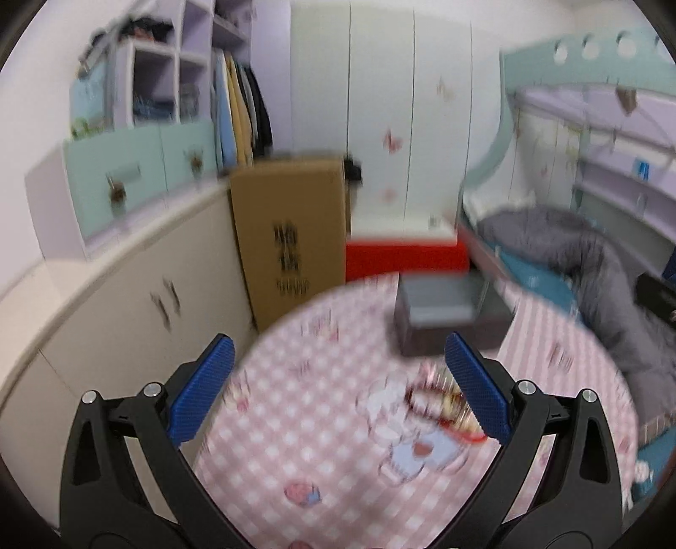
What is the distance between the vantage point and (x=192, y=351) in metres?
0.72

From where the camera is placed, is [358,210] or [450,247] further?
[358,210]

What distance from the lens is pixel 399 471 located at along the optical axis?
17.6 cm

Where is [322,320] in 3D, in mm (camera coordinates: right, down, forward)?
(-25, 87, 370)

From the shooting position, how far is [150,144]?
57.7 centimetres

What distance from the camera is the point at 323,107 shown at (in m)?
1.38

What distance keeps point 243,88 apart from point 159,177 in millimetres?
709

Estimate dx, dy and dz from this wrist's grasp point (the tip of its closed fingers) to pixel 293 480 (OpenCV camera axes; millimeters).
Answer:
(-41, 162, 38)

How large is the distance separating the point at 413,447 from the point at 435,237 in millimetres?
1340

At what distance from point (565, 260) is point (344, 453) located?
128.3 cm

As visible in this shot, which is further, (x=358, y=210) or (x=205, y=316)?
(x=358, y=210)

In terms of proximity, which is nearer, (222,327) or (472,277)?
(472,277)

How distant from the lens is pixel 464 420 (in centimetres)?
21.3

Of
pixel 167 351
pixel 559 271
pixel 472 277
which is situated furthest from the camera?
pixel 559 271

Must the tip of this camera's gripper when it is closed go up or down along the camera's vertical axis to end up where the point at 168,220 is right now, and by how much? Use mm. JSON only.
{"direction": "up", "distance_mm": 147}

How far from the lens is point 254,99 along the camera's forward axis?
45.03 inches

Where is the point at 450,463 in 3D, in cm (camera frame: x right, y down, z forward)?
(10.5, 19.4, 17.5)

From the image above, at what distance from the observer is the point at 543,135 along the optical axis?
1.31 metres

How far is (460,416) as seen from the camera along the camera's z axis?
21.9cm

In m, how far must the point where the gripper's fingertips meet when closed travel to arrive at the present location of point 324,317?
0.25

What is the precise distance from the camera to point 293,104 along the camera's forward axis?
4.497ft

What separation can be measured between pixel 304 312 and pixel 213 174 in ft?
2.94

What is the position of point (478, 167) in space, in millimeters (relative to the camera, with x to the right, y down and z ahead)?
(923, -625, 1497)

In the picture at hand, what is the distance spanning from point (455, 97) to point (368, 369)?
1682 mm

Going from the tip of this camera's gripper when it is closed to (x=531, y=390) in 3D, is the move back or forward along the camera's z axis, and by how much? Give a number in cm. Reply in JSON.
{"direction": "back", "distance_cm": 7.1}

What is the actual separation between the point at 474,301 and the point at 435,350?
7.8 cm

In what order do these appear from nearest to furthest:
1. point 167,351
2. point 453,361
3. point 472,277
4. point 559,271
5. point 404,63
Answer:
point 453,361
point 472,277
point 167,351
point 559,271
point 404,63
